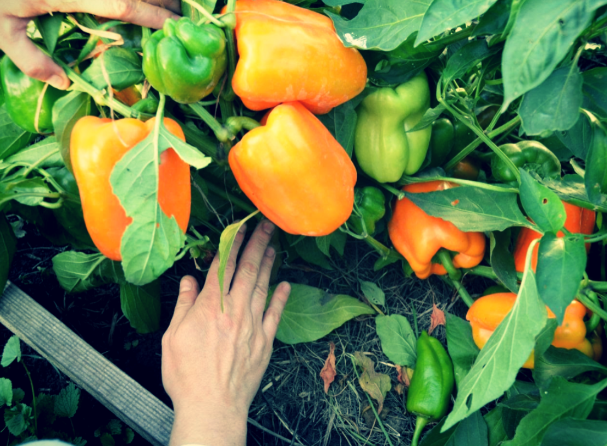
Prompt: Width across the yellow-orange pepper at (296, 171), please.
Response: 9 cm.

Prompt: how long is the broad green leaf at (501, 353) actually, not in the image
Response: 15 cm.

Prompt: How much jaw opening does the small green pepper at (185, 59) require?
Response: 7 cm.

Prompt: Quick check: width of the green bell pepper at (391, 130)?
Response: 7 cm.

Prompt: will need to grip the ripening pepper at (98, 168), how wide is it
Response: 9 cm.

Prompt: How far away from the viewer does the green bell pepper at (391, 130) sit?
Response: 71 cm.

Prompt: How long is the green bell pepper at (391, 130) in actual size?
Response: 12 cm.

